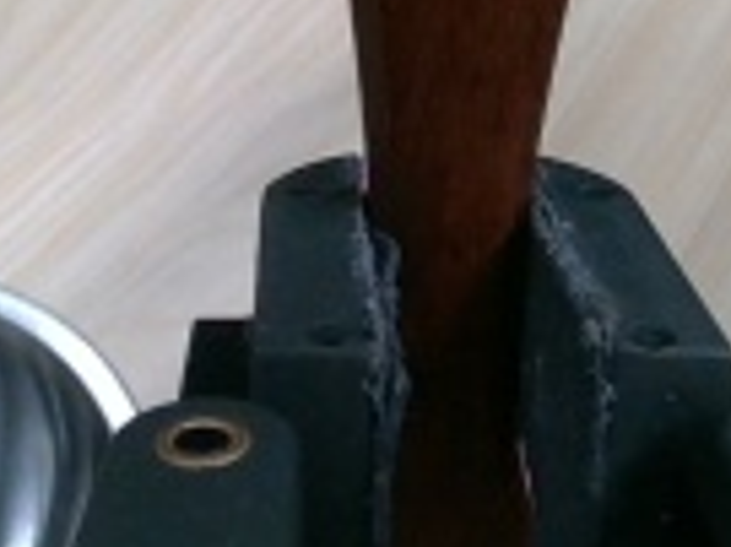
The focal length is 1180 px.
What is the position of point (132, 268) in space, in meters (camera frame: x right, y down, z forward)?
(-0.067, -0.002, 0.339)

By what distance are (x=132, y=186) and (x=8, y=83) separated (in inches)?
2.35

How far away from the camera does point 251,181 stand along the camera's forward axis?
1.197 feet

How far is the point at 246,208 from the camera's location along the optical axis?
358 mm

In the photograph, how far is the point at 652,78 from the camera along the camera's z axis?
41.7 centimetres

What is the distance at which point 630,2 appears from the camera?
0.441 meters

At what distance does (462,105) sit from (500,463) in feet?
0.109

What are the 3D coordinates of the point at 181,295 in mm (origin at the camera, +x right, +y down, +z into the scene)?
(-53, 6, 336)

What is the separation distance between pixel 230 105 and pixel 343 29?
56mm

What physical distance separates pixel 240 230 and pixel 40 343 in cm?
6.9

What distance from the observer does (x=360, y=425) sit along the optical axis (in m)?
0.074

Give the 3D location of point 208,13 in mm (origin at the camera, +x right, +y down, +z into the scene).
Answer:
(-56, -92, 408)

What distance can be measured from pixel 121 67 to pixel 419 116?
0.322m

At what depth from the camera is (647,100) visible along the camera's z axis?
410 mm

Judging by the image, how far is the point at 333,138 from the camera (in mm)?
382

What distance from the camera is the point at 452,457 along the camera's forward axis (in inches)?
3.88

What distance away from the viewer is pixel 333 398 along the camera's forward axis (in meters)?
0.073

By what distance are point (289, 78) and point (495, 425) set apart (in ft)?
1.014
